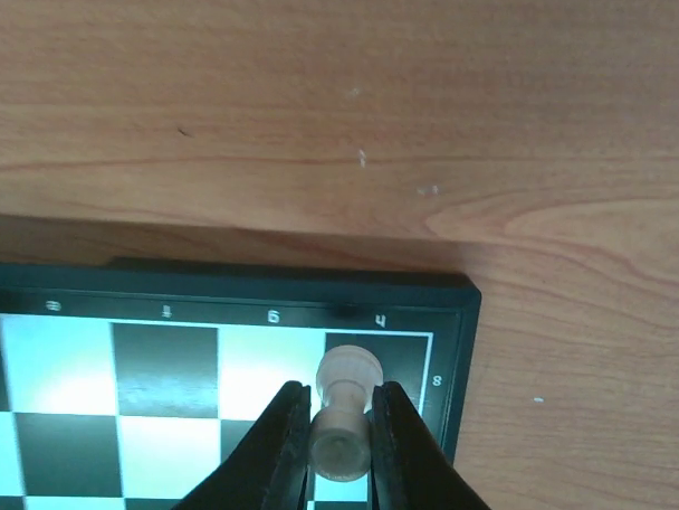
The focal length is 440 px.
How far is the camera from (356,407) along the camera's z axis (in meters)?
0.095

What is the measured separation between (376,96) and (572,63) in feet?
0.196

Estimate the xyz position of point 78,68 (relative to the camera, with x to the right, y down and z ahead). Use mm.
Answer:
(-75, -53, 124)

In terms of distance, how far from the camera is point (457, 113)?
132 millimetres

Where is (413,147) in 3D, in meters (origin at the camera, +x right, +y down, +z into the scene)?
(0.023, -0.033, 0.134)

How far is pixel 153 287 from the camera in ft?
0.411

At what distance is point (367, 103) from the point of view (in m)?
0.130

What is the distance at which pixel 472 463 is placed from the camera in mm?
167

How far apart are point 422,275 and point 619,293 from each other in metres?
0.071

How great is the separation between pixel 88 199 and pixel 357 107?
0.087 meters

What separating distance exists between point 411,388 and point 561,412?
67 millimetres

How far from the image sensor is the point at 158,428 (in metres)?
0.137

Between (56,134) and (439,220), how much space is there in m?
0.120

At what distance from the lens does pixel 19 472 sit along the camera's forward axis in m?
0.139

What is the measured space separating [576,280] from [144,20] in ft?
0.516

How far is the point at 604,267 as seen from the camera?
0.148 m

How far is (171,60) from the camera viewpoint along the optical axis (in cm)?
12.5

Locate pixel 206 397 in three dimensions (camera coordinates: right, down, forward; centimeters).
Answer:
(-4.1, 4.4, 13.5)
